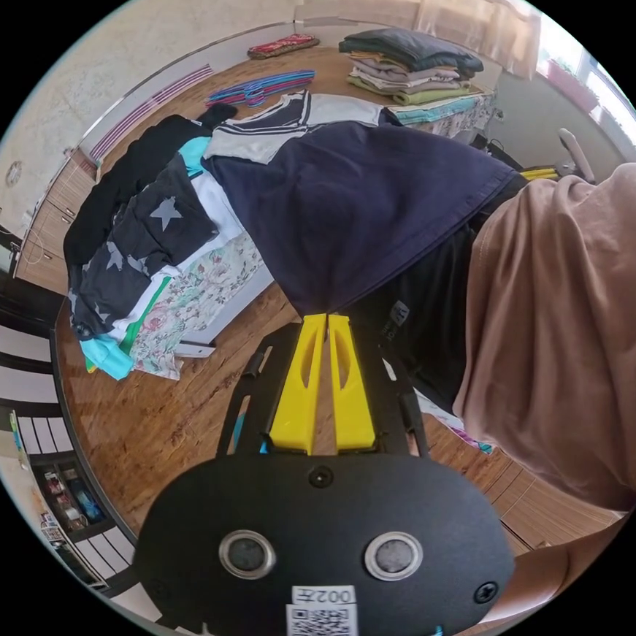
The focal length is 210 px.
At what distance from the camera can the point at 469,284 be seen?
0.182m

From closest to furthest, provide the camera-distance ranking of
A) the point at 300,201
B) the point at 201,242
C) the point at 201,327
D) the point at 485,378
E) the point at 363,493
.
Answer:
1. the point at 363,493
2. the point at 485,378
3. the point at 300,201
4. the point at 201,242
5. the point at 201,327

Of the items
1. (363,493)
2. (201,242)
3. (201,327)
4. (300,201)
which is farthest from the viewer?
(201,327)

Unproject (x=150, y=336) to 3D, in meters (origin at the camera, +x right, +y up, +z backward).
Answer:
(-0.530, -0.061, -0.523)

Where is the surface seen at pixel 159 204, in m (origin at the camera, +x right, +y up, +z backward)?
(-0.368, 0.257, -0.347)

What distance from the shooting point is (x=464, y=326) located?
0.187 m

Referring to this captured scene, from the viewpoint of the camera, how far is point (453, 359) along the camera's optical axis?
0.644 ft

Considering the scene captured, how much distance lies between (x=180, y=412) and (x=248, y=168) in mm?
1218

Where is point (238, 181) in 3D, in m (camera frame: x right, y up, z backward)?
(-0.171, 0.285, -0.360)

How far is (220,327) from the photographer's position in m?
0.916

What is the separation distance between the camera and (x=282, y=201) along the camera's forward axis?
34.9cm

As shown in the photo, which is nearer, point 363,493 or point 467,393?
point 363,493

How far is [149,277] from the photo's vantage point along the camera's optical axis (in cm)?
38.6

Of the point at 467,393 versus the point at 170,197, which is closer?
the point at 467,393

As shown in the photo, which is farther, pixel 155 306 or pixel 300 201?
pixel 155 306

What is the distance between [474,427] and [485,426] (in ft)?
0.055

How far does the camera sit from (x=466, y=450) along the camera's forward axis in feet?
2.474

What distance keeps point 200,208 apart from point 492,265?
512 millimetres

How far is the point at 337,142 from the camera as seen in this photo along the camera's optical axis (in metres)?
0.388

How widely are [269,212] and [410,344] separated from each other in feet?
1.111

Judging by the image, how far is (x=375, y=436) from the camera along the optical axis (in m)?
0.061

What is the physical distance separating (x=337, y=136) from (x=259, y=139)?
207mm

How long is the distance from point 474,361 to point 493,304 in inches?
2.48
